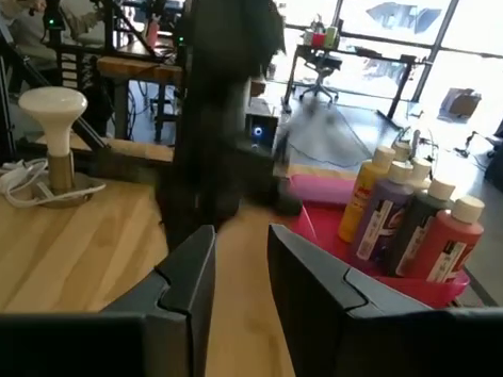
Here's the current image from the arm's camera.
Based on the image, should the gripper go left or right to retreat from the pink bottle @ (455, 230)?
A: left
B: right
A
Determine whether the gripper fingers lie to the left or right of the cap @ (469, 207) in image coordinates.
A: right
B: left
B
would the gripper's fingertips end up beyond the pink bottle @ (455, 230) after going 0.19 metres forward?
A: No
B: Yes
A
